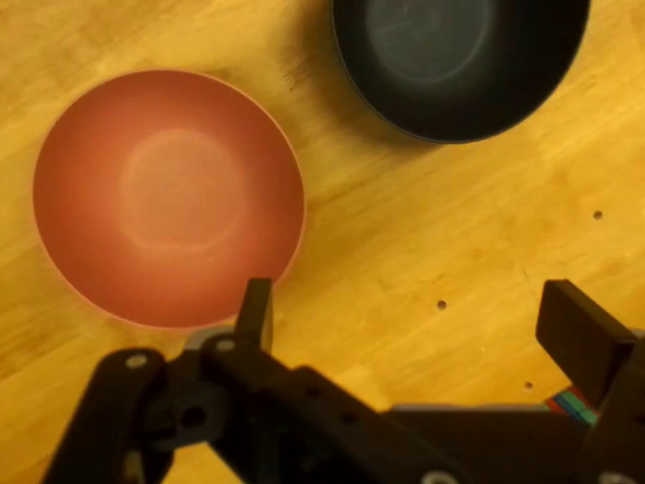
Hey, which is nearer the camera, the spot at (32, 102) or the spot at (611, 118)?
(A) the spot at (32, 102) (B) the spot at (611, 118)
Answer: A
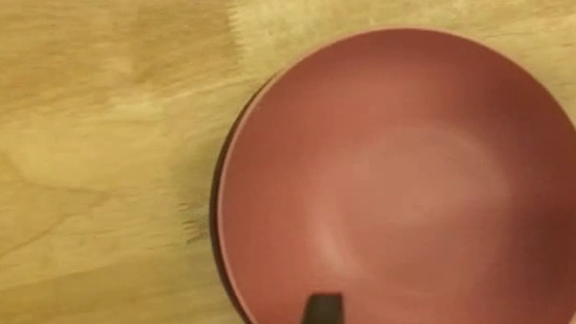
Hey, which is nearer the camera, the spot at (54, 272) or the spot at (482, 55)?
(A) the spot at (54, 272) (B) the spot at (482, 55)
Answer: B
